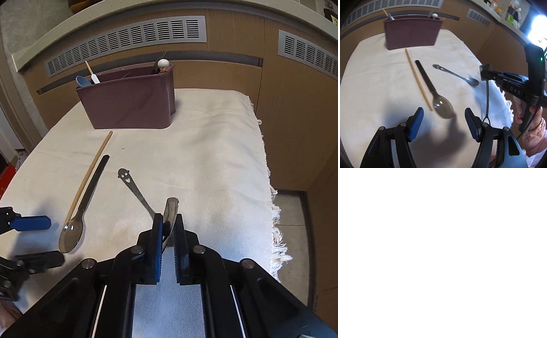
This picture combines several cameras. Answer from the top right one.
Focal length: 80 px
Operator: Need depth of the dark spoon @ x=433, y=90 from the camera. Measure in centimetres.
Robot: 16.6 cm
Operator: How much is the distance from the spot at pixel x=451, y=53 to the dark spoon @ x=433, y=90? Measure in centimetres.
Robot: 16.9 cm
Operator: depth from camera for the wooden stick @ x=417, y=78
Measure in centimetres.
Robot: 17.1 cm
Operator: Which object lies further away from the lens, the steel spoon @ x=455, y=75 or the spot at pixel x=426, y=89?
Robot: The steel spoon @ x=455, y=75
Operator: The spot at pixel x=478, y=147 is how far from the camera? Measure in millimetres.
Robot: 122 mm
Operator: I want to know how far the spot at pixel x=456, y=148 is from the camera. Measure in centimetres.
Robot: 11.5 cm
